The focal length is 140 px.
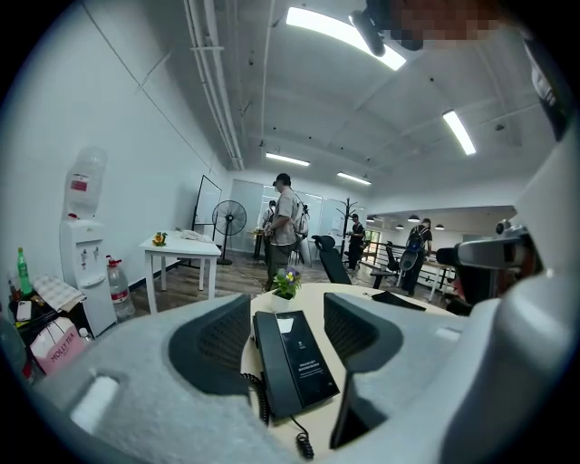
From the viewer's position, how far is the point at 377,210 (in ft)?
16.576

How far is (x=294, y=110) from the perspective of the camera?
2614 millimetres

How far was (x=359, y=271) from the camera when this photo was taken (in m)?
4.094

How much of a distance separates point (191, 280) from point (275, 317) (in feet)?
7.367

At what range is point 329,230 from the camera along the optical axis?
5.171m

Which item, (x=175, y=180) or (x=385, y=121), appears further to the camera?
(x=385, y=121)

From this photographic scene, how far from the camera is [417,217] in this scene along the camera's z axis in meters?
4.663

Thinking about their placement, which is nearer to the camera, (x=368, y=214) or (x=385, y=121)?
(x=385, y=121)

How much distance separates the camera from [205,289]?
1682mm

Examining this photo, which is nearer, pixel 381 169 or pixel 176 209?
pixel 176 209

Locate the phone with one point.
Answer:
[293,360]

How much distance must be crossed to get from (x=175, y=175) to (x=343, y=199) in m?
5.338

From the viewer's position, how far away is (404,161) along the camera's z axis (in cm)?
351.7

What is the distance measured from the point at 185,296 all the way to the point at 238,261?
1.937 metres

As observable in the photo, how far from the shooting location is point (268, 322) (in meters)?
0.246

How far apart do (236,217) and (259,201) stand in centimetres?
171.6

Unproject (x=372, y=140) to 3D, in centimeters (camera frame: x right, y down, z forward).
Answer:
(234.1, -253.0, 312.3)

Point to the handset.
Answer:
(267, 360)

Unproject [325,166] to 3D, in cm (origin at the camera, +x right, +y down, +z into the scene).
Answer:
(140.4, -252.3, 502.2)
